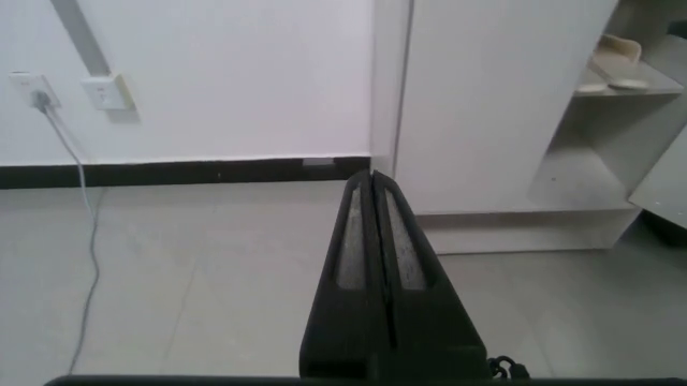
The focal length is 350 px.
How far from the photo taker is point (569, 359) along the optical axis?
1.894 feet

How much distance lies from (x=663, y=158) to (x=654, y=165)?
1.7 cm

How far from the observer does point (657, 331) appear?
2.010 ft

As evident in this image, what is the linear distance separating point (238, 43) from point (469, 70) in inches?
17.03

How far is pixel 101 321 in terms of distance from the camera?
62.7 cm

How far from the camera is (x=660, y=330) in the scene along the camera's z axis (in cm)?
61.4

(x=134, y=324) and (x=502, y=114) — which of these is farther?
(x=134, y=324)

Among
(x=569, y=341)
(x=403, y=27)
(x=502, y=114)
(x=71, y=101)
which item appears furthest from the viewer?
(x=71, y=101)

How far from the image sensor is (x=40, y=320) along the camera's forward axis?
0.630 meters

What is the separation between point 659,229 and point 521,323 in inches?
17.61

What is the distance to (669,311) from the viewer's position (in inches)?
25.26

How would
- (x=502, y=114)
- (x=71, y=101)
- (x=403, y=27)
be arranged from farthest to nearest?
(x=71, y=101), (x=502, y=114), (x=403, y=27)

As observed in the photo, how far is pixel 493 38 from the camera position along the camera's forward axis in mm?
419

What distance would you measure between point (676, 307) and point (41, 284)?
3.955ft

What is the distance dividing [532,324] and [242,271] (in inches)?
21.57

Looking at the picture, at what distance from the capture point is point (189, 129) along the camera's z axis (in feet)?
2.530

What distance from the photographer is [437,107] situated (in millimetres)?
479

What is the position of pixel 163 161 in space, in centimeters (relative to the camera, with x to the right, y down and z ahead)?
(-41.2, -8.6, 81.7)

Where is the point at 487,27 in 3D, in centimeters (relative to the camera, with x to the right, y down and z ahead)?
(17.3, -20.2, 41.1)

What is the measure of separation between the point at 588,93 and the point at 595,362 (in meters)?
0.435

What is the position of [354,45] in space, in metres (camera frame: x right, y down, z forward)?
(0.026, -0.290, 0.665)

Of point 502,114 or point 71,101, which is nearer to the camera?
point 502,114
